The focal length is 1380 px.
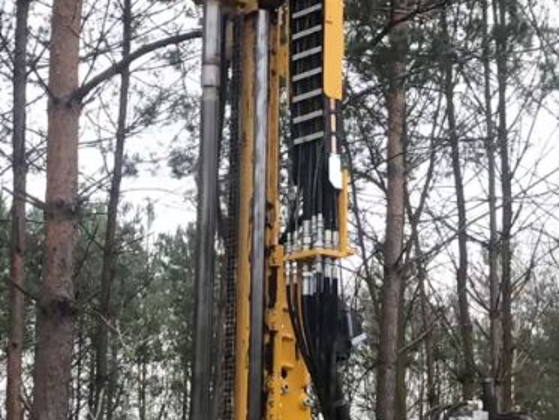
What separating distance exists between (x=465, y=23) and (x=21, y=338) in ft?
23.0

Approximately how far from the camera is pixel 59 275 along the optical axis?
10.3m

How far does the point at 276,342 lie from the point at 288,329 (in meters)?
0.10

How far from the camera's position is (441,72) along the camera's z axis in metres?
17.1

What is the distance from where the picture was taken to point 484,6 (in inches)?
629

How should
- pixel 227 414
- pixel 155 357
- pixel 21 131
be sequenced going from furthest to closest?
pixel 155 357 > pixel 21 131 > pixel 227 414

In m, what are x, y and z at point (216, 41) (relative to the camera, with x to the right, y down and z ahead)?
(-0.36, -0.96, 7.94)

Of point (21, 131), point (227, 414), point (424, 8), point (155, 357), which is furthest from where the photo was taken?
point (155, 357)

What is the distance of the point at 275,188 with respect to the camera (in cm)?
817

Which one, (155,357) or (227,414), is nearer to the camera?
(227,414)

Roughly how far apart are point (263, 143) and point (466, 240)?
15.7 m

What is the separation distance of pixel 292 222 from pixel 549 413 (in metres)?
24.0

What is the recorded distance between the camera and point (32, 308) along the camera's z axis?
2657 cm

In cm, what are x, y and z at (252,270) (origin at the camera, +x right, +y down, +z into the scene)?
(-15, 35, 791)

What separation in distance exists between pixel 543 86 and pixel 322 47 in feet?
37.6

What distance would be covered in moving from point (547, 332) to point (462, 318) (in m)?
9.92

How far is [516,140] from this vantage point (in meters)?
23.9

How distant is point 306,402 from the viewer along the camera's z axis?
8.01m

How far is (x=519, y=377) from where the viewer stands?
30731 millimetres

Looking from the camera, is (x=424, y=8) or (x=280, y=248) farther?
(x=424, y=8)

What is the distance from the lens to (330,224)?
785cm

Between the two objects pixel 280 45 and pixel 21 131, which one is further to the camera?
pixel 21 131

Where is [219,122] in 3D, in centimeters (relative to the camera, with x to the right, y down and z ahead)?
(-34, -49, 782)
